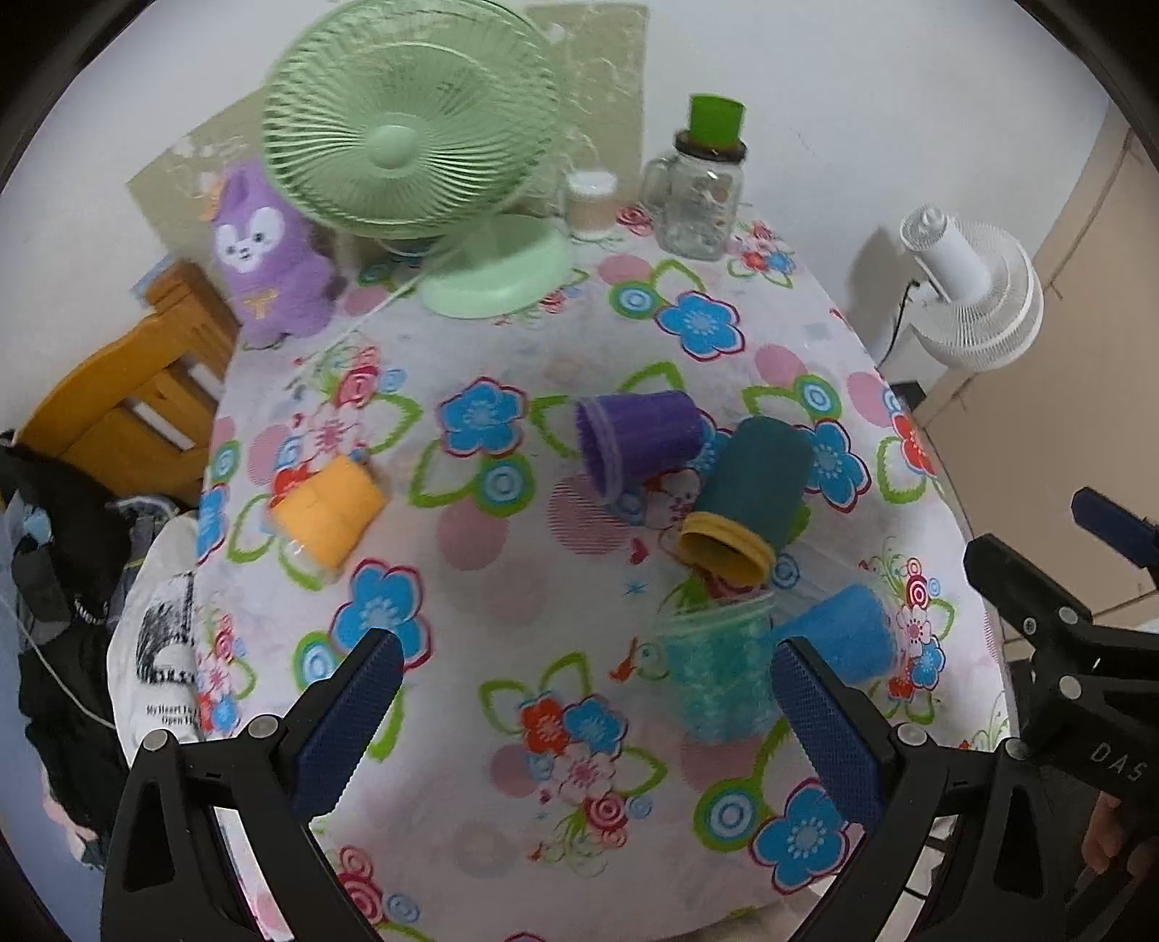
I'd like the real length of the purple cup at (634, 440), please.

9.2 cm

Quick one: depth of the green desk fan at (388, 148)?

19.0 cm

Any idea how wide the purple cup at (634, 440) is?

5.6 cm

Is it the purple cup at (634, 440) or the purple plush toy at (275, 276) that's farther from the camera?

the purple plush toy

